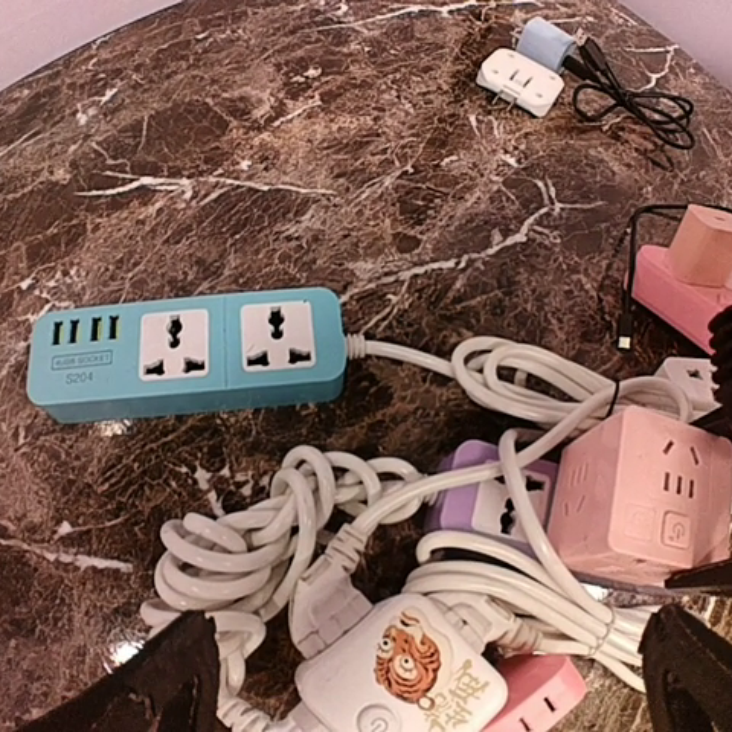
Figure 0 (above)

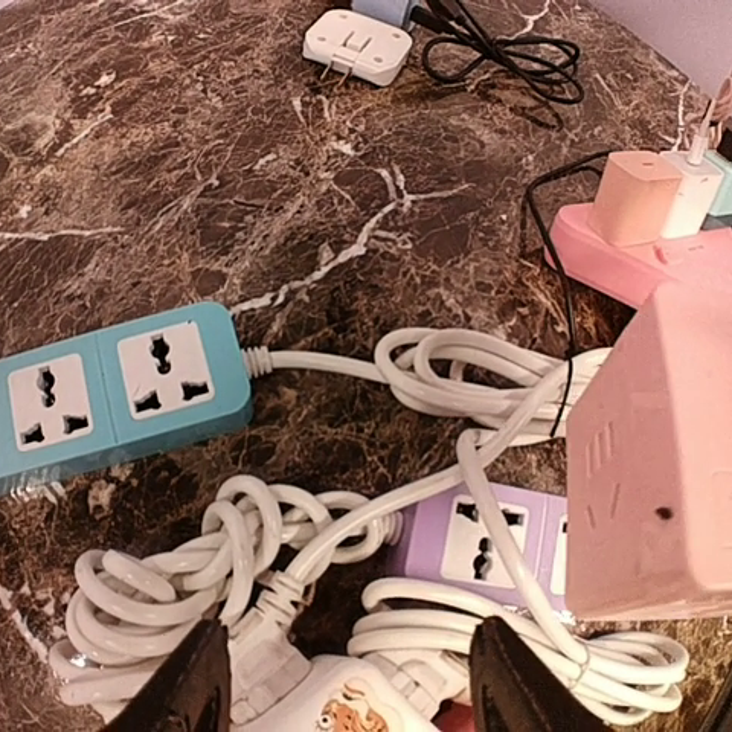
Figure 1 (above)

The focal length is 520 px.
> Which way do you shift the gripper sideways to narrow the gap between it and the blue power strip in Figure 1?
left
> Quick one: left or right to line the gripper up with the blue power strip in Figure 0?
left
